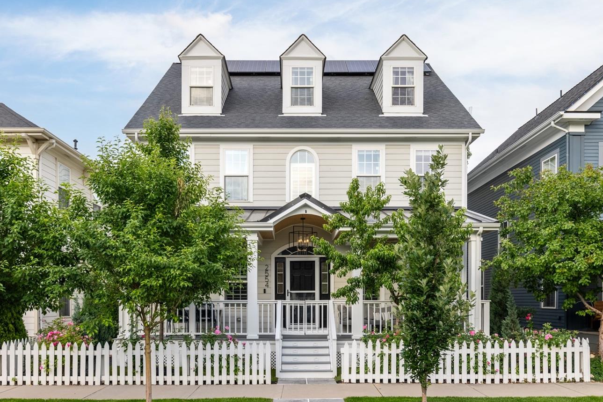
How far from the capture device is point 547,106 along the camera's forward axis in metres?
21.6

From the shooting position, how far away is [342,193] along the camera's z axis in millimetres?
16332

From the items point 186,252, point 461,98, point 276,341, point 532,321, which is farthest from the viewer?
point 461,98

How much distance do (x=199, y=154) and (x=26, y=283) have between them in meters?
8.20

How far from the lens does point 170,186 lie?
9.49m

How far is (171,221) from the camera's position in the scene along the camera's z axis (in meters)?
9.54

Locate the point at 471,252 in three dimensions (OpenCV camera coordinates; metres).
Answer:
(4.62, 1.40, 14.26)

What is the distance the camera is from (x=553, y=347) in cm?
1166

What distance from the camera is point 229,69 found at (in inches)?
803

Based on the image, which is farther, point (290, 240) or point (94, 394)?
point (290, 240)

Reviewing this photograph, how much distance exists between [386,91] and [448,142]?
2624 mm

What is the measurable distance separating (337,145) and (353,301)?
18.7 feet

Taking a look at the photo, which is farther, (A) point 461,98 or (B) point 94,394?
(A) point 461,98

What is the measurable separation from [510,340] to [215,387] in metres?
7.55

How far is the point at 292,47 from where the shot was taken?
16820 millimetres

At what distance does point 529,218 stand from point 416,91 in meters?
5.24

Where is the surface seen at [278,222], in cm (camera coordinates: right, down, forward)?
(-62, 56, 1410)

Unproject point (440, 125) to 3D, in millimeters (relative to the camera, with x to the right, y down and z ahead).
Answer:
(4361, -2376, 16323)

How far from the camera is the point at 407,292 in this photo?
899 cm

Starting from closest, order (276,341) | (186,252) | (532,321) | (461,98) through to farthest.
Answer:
1. (186,252)
2. (276,341)
3. (532,321)
4. (461,98)

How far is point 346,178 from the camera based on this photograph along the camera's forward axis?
53.9 ft

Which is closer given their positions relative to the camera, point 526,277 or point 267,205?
point 526,277

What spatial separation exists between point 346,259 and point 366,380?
2753 mm
